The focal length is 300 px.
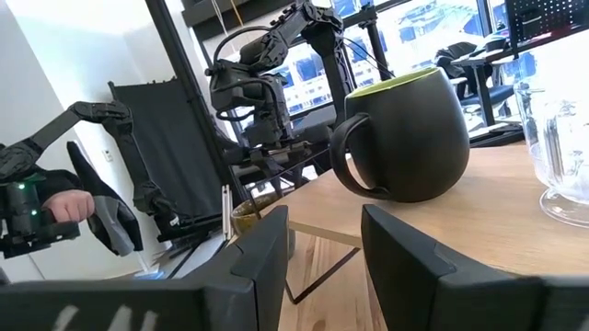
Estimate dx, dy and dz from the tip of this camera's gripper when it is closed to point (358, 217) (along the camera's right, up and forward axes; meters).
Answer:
(0.043, -0.030, 0.171)

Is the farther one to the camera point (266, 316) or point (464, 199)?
point (464, 199)

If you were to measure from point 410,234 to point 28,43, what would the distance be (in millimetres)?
3360

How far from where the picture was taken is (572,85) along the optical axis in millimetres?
147

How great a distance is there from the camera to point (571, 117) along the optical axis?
148mm

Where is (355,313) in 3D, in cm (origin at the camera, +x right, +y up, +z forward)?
(6.6, -17.8, 35.7)

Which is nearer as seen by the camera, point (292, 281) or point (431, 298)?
point (431, 298)

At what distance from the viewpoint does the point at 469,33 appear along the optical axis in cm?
318.8

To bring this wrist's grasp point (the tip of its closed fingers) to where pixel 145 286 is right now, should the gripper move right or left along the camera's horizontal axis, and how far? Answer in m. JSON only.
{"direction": "left", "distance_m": 0.028}

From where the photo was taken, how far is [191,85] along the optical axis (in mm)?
726

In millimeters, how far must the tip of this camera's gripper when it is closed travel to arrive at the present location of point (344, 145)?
139

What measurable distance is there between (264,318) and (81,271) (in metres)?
3.993

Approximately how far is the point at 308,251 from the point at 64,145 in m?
2.909

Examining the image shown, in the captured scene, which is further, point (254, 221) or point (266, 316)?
point (254, 221)

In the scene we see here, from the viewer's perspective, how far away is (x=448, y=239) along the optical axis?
203 millimetres

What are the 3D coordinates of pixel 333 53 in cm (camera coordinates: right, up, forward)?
(7.6, 25.8, 68.7)

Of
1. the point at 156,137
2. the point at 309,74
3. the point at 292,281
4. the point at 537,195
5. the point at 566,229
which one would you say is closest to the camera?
the point at 566,229

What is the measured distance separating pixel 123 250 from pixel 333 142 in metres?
3.076

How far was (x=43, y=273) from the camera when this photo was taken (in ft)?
10.264

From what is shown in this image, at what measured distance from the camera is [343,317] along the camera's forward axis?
1.171 feet

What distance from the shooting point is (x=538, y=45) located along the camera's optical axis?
193.4 centimetres

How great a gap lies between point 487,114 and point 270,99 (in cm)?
298.1

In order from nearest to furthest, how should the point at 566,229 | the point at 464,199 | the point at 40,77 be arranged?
the point at 566,229 → the point at 464,199 → the point at 40,77

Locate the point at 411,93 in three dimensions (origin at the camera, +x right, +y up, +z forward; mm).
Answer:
(85, 55, 228)

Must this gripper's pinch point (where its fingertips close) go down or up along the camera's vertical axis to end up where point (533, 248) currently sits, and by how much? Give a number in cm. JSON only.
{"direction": "down", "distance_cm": 2.9}

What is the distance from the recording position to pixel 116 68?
3.132 m

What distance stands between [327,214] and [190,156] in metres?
3.134
